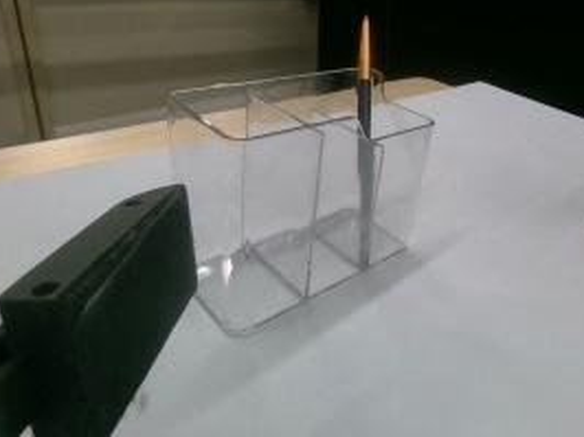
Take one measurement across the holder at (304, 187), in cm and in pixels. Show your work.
Physical size ≈ 11.3 cm
Edge pixels: (291, 78), (326, 289)
Size in pixels = √((326 − 291)² + (289 − 78)²) = 214 px
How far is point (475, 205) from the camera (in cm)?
36.1
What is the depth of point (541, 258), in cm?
30.8
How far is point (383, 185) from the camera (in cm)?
24.9
